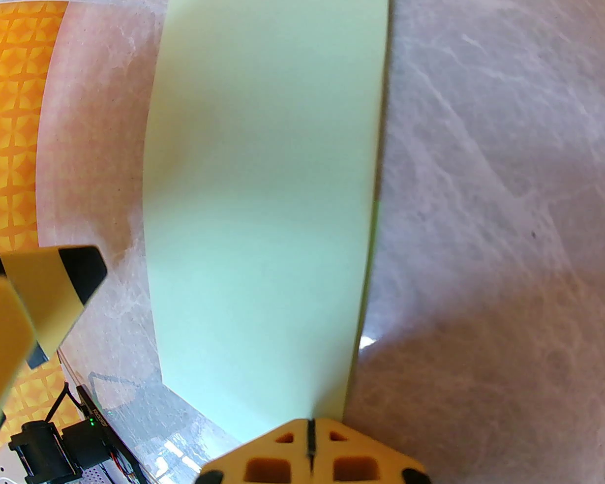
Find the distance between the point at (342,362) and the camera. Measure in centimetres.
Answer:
Approximately 8.1 cm.
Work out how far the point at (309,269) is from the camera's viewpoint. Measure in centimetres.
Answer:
Approximately 8.0 cm.
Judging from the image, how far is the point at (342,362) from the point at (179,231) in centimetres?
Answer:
Approximately 7.3 cm.
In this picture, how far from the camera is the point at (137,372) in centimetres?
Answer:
Approximately 17.8 cm.
